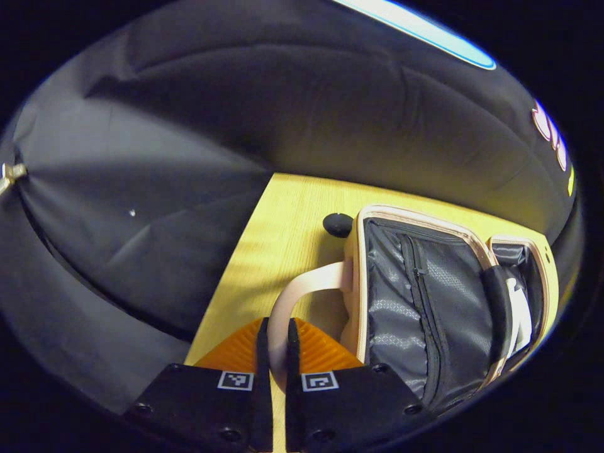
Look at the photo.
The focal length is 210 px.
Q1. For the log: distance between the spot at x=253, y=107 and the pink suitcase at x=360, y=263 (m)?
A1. 0.264 m or so.

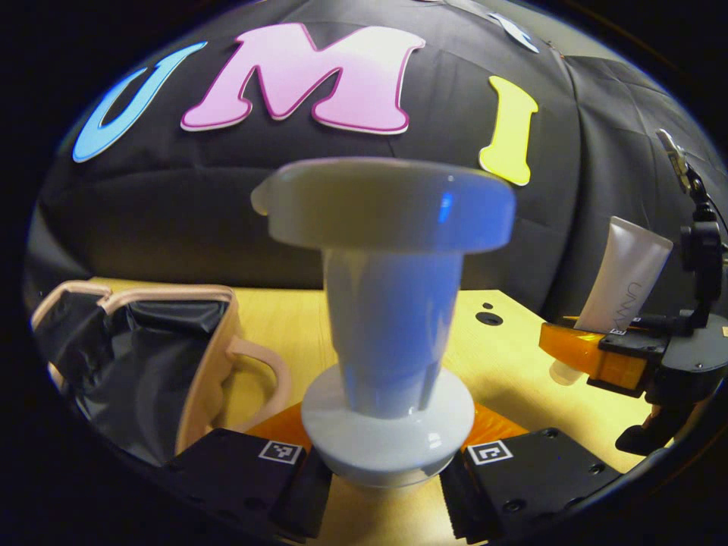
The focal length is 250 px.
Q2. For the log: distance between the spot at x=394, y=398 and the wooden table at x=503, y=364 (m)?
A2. 0.310 m or so.

